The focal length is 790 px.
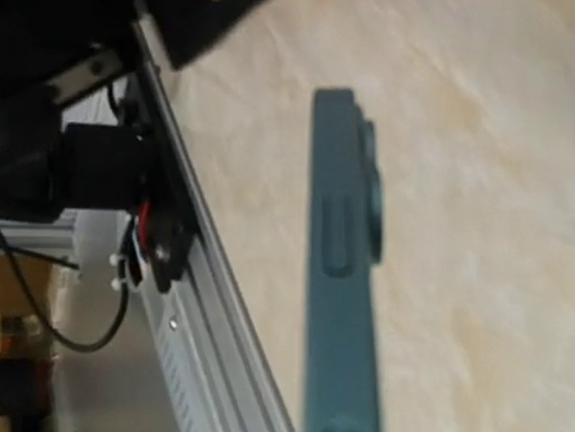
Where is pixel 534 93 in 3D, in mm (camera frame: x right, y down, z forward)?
(74, -37, 228)

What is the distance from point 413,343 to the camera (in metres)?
0.283

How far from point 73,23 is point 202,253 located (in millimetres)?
242

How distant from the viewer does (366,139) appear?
12.2cm

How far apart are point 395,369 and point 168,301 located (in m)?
0.275

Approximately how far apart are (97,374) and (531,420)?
23.14 inches

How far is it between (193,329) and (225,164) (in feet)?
0.361

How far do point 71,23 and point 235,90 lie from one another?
192mm

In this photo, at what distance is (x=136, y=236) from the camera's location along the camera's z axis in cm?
61.4

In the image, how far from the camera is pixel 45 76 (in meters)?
0.263

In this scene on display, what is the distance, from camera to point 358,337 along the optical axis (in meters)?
0.083

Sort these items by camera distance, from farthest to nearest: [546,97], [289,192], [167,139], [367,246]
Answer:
[167,139] > [289,192] > [546,97] > [367,246]

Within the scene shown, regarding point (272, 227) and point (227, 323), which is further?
point (227, 323)

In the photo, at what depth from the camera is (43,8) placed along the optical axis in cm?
25.6

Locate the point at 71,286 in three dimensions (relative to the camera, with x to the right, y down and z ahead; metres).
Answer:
(-0.240, 0.079, 0.864)

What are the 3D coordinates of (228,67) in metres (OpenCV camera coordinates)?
(-0.035, -0.088, 0.461)

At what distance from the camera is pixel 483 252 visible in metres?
0.248

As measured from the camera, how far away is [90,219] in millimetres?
781

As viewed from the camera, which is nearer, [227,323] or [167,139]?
[227,323]

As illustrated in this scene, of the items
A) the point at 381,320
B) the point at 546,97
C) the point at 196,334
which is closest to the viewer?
the point at 546,97

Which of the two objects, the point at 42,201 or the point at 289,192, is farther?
the point at 42,201

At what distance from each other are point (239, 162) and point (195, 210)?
78 mm

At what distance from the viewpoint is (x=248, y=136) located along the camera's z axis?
1.403ft
